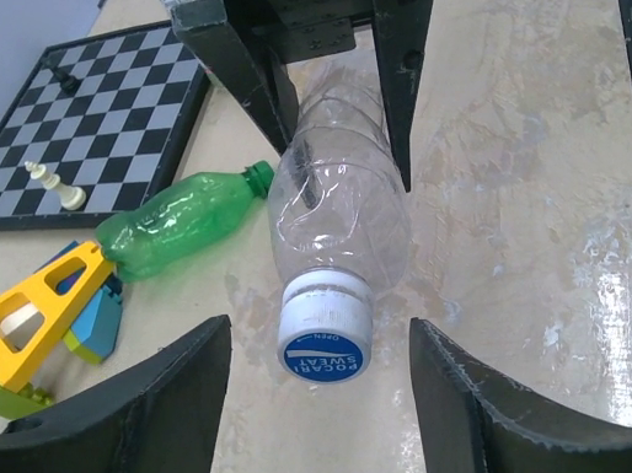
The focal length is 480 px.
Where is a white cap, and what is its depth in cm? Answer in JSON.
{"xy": [325, 342], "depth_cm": 14.2}
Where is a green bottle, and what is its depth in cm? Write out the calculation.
Pixel: (198, 210)
Endpoints: (173, 184), (206, 246)
Span in pixels = √((206 − 173)² + (246 − 184)²) = 70 px
True span ≈ 6.1 cm
Distance from the camera = focal length × true span / span in pixels = 480 × 6.1 / 70 = 41.8 cm
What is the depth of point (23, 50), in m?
0.671
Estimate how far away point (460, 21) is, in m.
0.497
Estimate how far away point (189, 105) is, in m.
0.526
